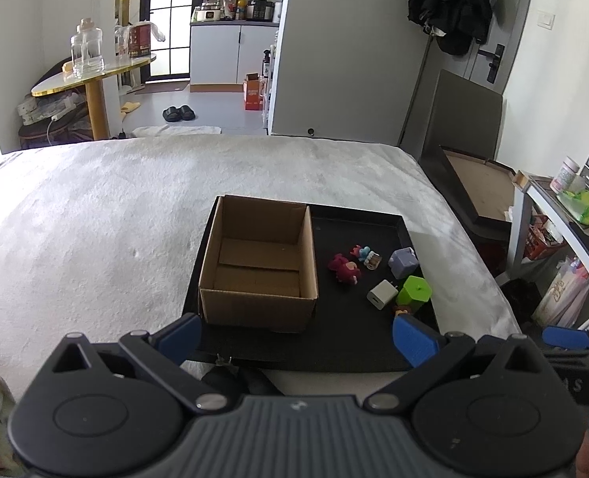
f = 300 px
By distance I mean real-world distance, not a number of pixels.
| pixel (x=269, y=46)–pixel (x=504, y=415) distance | 10.0 feet |
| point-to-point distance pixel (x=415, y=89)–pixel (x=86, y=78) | 6.2 feet |
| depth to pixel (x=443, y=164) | 2.9 feet |
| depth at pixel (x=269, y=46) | 7.9 feet |
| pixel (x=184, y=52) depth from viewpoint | 8.8 feet |
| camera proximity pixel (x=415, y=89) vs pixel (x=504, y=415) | pixel (x=504, y=415) |
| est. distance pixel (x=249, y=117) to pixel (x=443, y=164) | 5.8 feet |
